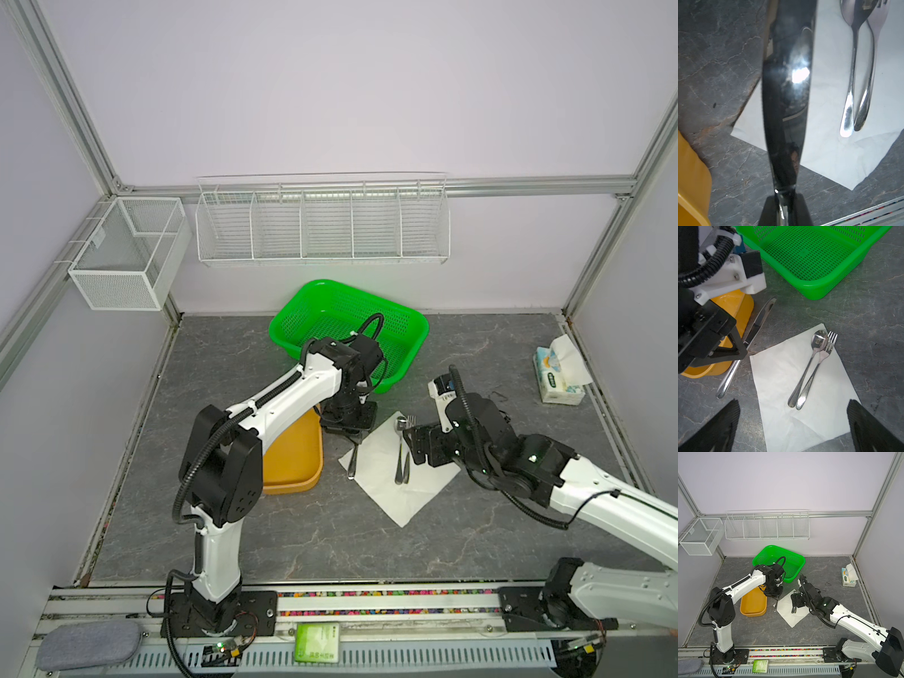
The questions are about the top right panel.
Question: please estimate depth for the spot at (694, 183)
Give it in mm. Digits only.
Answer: 138

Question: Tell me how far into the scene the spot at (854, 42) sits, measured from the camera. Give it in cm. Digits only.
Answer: 16.0

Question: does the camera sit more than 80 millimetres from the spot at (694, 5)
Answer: yep

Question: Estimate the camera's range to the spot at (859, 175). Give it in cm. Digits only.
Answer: 24.1

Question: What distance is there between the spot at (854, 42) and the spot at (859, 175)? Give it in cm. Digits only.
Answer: 17.4

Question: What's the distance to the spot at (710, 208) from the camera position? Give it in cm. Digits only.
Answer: 21.9

